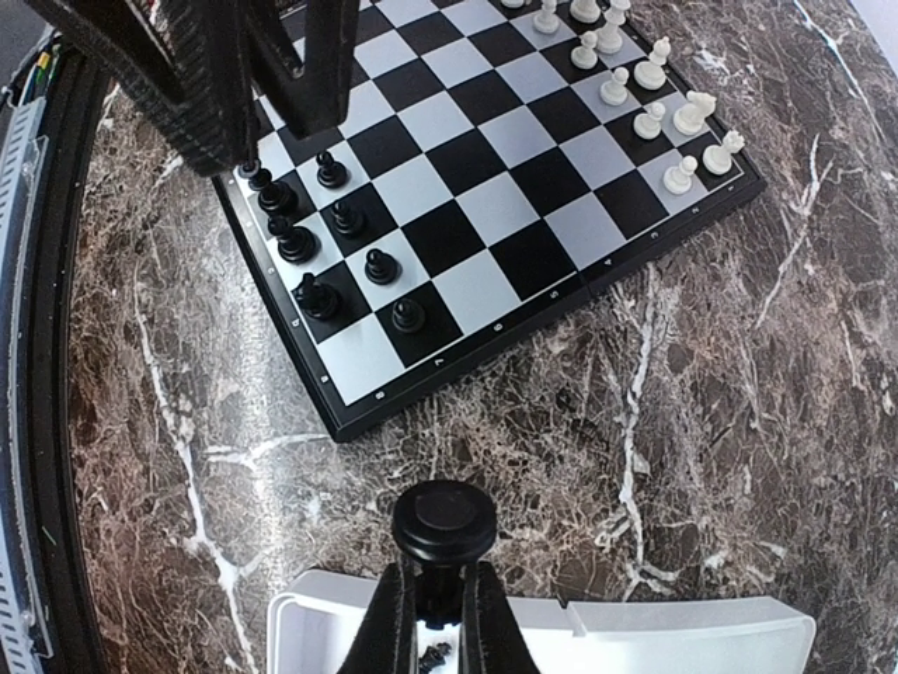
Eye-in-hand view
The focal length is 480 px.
Edge to edge, how wide is the black chessmen seen at x=316, y=298?
0.9 inches
At what distance from the camera does the black pawn seen at x=331, y=172 appear?
9.3 inches
Give the depth of the black chessmen seen at x=316, y=298 relative to the camera.
8.8 inches
Give me the range from the camera to the white chessmen seen at x=650, y=76.
9.2 inches
